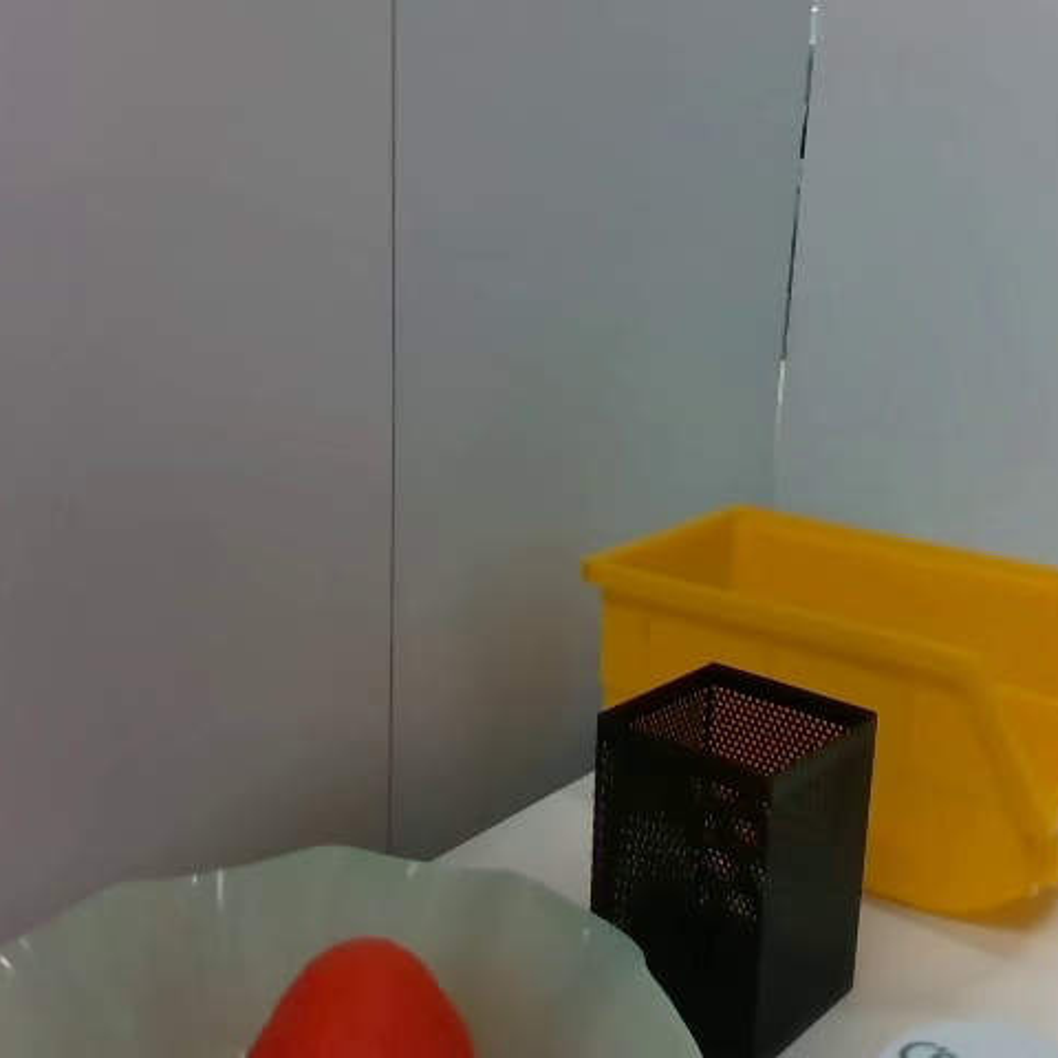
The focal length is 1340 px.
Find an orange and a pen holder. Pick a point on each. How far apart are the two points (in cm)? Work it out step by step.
Orange: pixel (366, 1008), depth ≈ 36.4 cm
Pen holder: pixel (728, 873), depth ≈ 42.8 cm
Gap across the image ≈ 10.4 cm
Depth gap = 42.8 - 36.4 = 6.4 cm
Total distance = sqrt(gap across the image^2 + depth gap^2) = sqrt(10.4^2 + 6.4^2) = 12.2 cm
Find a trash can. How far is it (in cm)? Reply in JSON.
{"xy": [895, 682], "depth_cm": 51.7}
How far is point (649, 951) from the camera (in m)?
0.456
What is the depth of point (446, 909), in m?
0.452
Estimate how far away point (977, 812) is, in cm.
51.3
